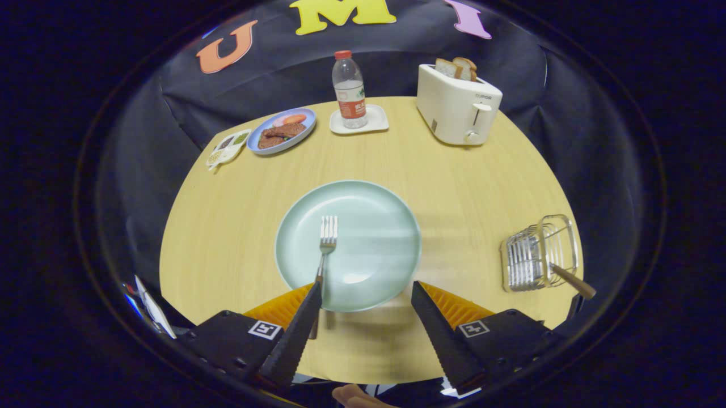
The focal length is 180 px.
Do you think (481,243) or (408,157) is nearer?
(481,243)

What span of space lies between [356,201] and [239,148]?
1.368 feet

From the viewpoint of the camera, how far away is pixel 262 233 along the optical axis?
0.286 meters

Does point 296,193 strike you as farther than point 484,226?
Yes

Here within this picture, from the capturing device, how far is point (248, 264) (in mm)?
253

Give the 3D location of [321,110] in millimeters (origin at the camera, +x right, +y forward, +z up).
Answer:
(-148, 484, 352)

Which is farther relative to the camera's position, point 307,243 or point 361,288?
point 307,243

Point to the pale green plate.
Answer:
(374,237)

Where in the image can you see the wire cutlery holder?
[536,255]

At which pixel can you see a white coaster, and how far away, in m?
(374, 121), 0.414 m

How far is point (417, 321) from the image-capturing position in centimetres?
19.3

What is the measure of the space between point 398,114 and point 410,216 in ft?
1.179

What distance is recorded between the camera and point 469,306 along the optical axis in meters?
0.089

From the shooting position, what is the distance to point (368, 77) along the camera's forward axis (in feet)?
1.621

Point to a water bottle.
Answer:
[349,89]

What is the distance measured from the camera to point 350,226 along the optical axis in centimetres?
27.6

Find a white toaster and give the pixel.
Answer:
[457, 105]

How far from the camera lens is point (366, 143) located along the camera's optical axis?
0.379 metres

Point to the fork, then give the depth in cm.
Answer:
(324, 245), 26.1 cm

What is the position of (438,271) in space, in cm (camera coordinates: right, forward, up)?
(9.9, 23.0, -10.2)

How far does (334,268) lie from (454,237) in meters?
0.185

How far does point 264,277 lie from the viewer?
24.1cm

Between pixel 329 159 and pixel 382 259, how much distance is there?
0.251 m
